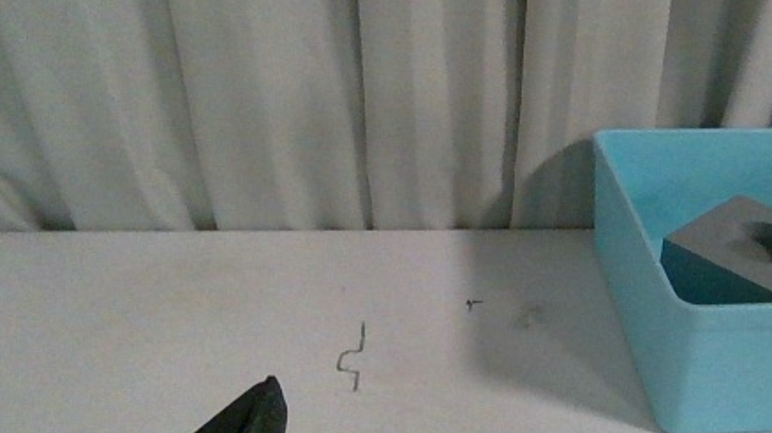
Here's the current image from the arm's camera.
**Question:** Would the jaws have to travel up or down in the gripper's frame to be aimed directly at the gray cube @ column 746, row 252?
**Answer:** down

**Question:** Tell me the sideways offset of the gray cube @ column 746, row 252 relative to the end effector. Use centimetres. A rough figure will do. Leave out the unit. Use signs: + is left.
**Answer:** -16

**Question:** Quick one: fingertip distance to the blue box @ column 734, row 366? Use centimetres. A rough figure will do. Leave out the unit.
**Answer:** 31

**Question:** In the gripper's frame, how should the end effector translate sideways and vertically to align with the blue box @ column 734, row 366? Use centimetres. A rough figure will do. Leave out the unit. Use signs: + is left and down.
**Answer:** -12, 18

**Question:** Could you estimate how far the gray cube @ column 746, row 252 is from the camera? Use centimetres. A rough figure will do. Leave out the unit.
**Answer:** 45

